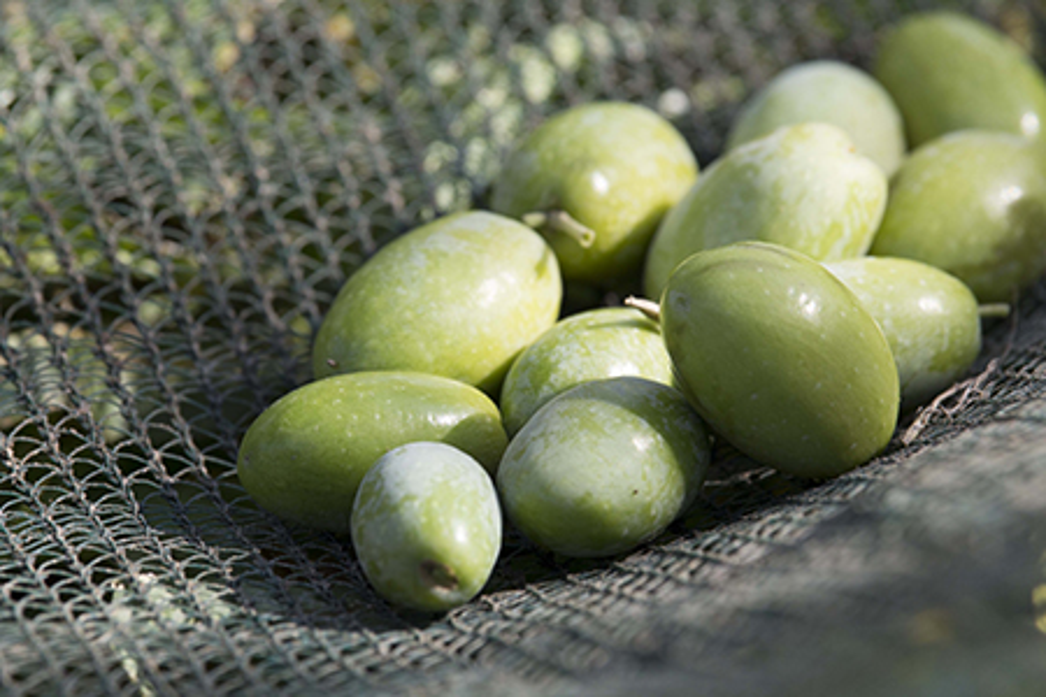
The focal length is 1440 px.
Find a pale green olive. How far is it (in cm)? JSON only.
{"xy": [354, 437], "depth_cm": 12.7}
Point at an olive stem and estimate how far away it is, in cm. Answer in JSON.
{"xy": [561, 226], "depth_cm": 15.0}
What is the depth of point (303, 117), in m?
0.18
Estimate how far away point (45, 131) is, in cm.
16.6
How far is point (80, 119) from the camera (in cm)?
17.0
